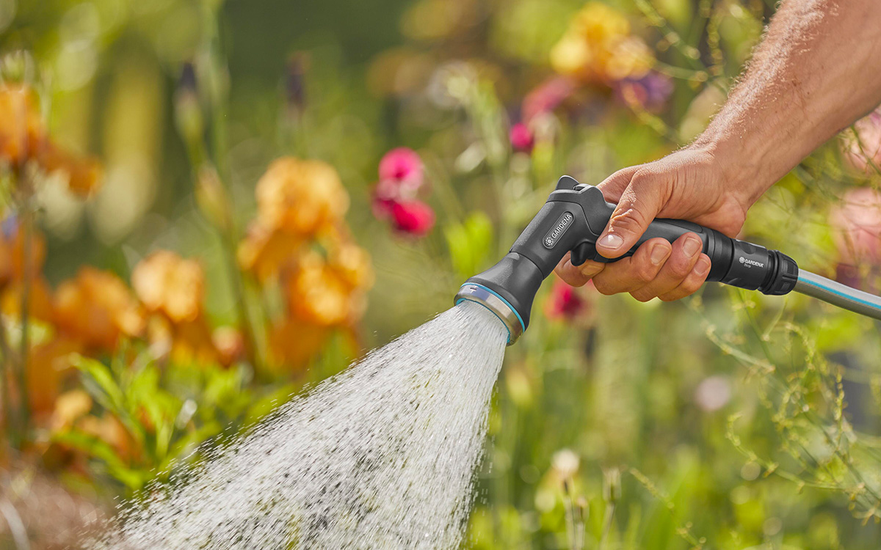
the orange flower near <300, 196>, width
It measures about 9 centimeters.
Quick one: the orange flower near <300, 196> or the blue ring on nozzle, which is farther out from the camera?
The orange flower lies farther out.
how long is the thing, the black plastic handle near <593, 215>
I'd say 18 centimeters.
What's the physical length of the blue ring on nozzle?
I'd put the blue ring on nozzle at 5 centimeters.
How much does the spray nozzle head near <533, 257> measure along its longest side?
That's around 10 centimeters.
